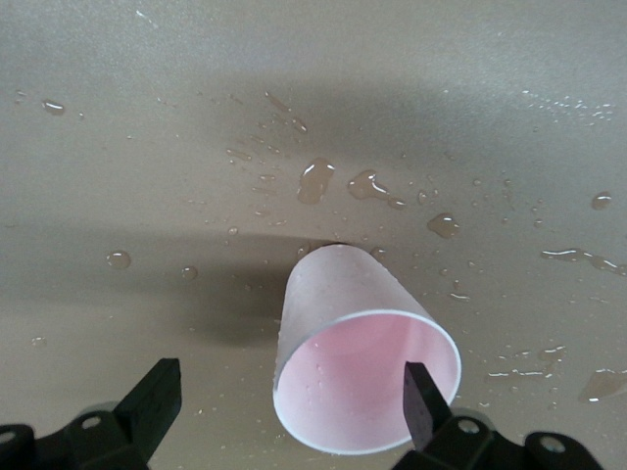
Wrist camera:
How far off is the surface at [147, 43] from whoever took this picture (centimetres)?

roughly 16.8 centimetres

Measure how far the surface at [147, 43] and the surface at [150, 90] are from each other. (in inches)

roughly 0.8 inches

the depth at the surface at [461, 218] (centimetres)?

roughly 22.3 centimetres

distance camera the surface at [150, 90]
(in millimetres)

roughly 176 millimetres

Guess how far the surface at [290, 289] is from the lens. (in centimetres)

roughly 19.9 centimetres

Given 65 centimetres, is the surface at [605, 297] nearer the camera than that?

yes

